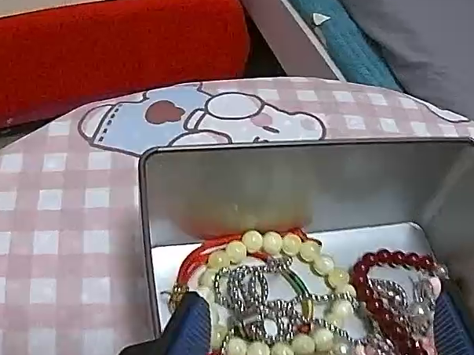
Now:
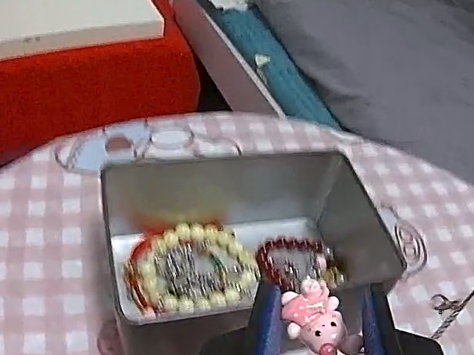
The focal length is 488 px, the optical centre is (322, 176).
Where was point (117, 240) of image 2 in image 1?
[160, 251]
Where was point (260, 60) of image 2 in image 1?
[319, 19]
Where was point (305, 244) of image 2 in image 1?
[413, 259]
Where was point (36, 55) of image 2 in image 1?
[73, 7]
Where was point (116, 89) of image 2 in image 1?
[159, 45]
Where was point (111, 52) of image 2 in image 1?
[155, 5]
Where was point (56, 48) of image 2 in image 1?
[95, 0]
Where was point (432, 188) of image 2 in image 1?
out of view
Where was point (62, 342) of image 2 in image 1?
out of view
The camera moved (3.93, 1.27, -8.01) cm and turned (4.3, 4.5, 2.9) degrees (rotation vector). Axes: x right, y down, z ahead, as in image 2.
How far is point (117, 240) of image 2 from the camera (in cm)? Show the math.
In image 1: (160, 251)
Lens distortion: too large to triangulate
Depth ~ 27.3 cm
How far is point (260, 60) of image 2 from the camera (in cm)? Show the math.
In image 1: (319, 19)
Lens distortion: too large to triangulate
Depth ~ 101.1 cm
